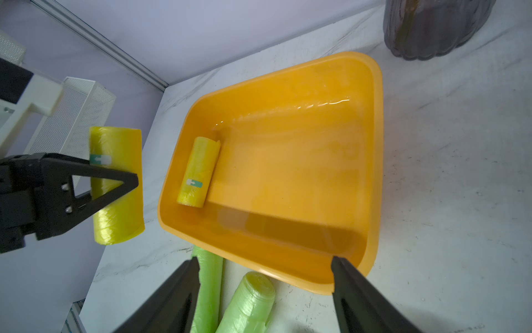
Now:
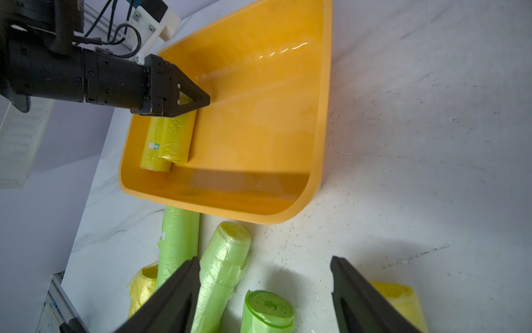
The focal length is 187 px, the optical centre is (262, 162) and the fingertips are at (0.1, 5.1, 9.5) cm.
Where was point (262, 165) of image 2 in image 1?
[301, 214]
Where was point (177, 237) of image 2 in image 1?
[201, 284]
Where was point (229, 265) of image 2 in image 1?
[254, 322]
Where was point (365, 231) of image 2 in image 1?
[393, 298]
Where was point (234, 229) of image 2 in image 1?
[259, 281]
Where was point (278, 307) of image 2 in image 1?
out of view
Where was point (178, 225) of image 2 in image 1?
[203, 270]
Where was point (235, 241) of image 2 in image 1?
[260, 296]
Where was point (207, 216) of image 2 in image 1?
[232, 262]
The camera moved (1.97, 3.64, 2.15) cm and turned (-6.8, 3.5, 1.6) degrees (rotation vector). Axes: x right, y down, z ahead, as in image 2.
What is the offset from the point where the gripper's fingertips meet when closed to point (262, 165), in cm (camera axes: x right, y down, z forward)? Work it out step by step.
In image 1: (301, 214)
Lens distortion: small, but non-square pixels can throw off triangulation
Estimated depth: about 26.3 cm
Right of the camera = (x - centre x) * depth / focal length = (262 - 262) * 26.3 / 187 = 0.0 cm
Down from the camera = (y - centre y) * depth / focal length = (165 - 162) * 26.3 / 187 = 0.4 cm
From the fingertips = (right, down, depth) - fingertips = (0.0, 0.4, 26.3) - (0.1, 5.1, 9.5) = (-0.1, -4.7, 16.8) cm
Between the fingers? no
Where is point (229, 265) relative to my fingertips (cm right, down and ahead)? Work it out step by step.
In image 1: (254, 322)
Lens distortion: small, but non-square pixels can throw off triangulation
Estimated depth: about 21.3 cm
Right of the camera: about -3.9 cm
Down from the camera: about 10.9 cm
From the fingertips = (right, down, depth) - fingertips = (-3.9, 10.9, 21.3) - (0.1, 5.1, 9.5) = (-4.0, 5.8, 11.8) cm
Between the fingers? no
